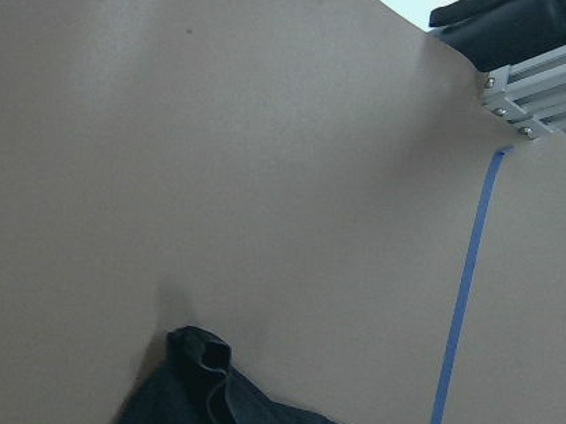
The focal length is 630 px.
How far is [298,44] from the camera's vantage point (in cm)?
45.8

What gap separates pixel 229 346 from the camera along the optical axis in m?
0.388

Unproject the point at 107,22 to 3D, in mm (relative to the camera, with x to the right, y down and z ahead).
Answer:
(-110, -118, 383)

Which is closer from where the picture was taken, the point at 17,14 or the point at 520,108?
the point at 17,14

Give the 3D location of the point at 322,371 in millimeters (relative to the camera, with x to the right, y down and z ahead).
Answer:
(25, 104, 426)

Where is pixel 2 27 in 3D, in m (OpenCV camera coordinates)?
(-0.162, -0.106, 0.348)

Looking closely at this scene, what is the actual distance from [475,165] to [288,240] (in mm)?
193

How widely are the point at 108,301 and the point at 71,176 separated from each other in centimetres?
7.5

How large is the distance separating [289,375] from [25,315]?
0.554 ft

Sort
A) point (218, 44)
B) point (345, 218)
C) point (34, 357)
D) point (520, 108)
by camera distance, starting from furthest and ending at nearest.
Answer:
point (520, 108) > point (345, 218) > point (218, 44) > point (34, 357)

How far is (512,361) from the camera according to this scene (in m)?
0.519

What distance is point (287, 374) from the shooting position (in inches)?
16.18

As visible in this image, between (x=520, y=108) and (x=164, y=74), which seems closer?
(x=164, y=74)

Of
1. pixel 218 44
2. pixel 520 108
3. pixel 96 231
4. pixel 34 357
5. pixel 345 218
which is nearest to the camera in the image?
pixel 34 357

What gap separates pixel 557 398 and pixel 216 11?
40.5 centimetres

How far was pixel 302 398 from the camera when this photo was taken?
41.5 centimetres

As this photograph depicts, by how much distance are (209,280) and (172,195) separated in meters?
0.057

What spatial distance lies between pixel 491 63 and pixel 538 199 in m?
0.124

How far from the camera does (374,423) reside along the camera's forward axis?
443mm

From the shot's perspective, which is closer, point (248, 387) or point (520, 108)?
point (248, 387)

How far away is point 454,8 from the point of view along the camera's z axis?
56.2 cm

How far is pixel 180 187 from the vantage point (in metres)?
0.394

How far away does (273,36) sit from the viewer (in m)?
0.447
